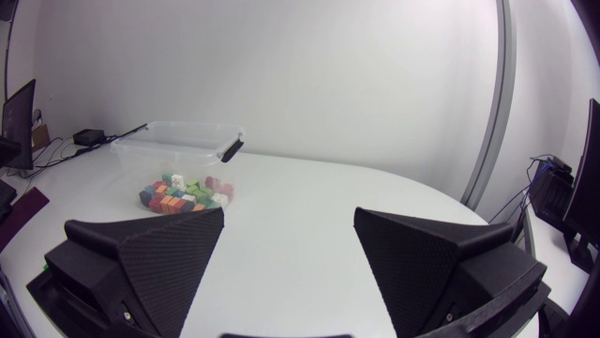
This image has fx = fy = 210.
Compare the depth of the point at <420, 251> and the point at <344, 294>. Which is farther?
The point at <344, 294>
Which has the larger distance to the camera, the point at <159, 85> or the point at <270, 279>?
The point at <159, 85>
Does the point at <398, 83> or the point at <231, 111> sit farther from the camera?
The point at <231, 111>
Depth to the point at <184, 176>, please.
Approx. 354 mm
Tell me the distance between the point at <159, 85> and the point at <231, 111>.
Approx. 356 mm
